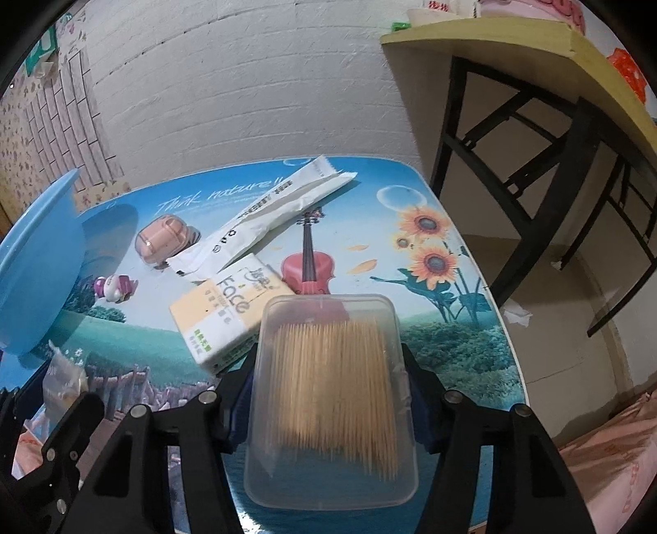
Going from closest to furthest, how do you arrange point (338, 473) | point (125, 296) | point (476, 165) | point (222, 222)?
point (338, 473), point (125, 296), point (222, 222), point (476, 165)

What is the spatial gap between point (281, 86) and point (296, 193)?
52.8 cm

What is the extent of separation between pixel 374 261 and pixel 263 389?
11.4 centimetres

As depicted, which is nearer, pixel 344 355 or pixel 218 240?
pixel 344 355

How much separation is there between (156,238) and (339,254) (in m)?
0.14

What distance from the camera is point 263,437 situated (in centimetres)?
7.9

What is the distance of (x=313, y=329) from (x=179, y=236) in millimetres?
141

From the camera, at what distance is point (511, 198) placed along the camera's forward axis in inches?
12.05

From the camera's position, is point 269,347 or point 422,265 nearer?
point 269,347

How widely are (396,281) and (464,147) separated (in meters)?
0.46

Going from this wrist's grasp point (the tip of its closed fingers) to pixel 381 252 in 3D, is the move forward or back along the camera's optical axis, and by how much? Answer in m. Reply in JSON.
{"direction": "forward", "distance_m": 0.048}

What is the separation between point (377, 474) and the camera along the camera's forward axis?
70 mm

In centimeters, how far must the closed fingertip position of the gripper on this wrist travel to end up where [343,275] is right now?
5.4

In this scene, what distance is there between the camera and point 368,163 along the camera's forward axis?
27.7 centimetres

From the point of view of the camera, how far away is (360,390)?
93mm

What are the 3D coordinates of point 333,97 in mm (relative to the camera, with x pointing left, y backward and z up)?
(-9, -528, 480)

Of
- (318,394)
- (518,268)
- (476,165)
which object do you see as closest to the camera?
(318,394)

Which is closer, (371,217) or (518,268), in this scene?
(371,217)

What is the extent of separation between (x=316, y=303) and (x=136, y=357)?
0.412 feet

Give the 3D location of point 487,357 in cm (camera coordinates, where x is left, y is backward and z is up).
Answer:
(-9.2, -12.1, -4.4)

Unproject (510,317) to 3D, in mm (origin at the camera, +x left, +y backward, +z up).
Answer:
(-659, -738, -131)

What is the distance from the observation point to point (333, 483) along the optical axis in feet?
0.22

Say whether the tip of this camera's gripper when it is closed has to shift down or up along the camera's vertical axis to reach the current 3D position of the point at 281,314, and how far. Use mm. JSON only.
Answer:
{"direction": "up", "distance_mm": 21}

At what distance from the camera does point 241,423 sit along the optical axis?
0.07 m

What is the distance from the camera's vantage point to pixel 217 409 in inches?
2.79

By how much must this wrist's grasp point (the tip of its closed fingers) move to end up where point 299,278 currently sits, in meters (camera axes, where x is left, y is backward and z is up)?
(0.021, -0.034, 0.039)

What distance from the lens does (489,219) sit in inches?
31.97
